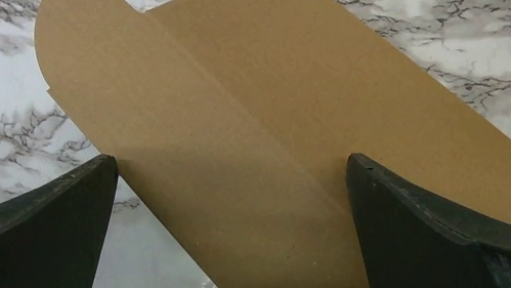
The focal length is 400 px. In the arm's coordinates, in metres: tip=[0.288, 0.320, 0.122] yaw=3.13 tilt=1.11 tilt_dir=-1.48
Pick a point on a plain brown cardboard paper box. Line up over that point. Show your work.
Plain brown cardboard paper box: at (230, 97)
Spot straight below the gripper: (230, 166)
Error right in the image ≈ 0.001 m
Error up in the image ≈ 0.026 m
Image right, in the arm's axes = (cos(yaw), sin(yaw)) = (cos(3.13), sin(3.13)) = (-1.000, 0.012)
Image up, in the arm's axes = (-sin(yaw), cos(yaw)) = (-0.012, -1.000)
Move = error right × image right + error up × image up = 0.001 × (-1.000, 0.012) + 0.026 × (-0.012, -1.000) = (-0.001, -0.026) m
Goal = tip + move = (0.288, 0.320) + (-0.001, -0.026) = (0.287, 0.294) m
Length of the move = √((-0.001)² + (-0.026)²) = 0.026 m
Lined up before the move (within 0.02 m)? 0.026 ≥ 0.02, so no
